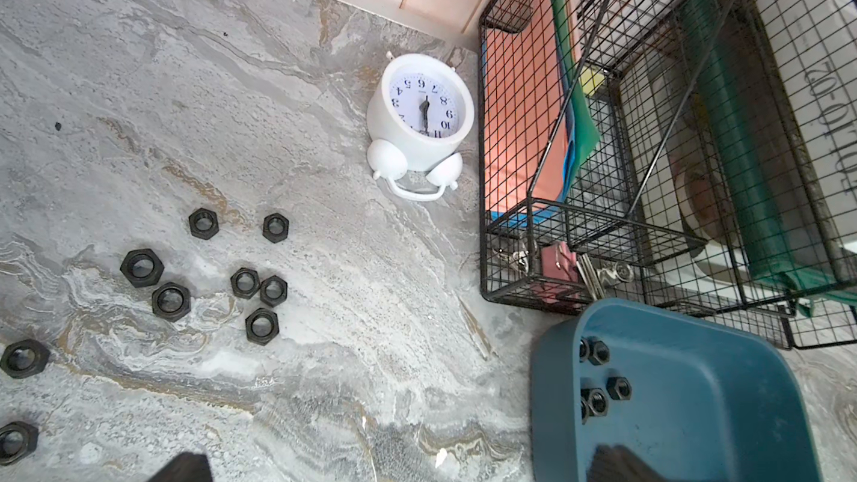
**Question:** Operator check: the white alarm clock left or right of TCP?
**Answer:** right

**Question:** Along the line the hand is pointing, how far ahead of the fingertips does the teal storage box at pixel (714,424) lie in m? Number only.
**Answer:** 0.198

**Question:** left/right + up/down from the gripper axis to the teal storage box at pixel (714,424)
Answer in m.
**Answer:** right by 0.292; down by 0.230

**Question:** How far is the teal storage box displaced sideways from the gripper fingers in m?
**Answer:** right by 0.292

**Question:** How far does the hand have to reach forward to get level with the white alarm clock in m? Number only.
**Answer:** 0.291

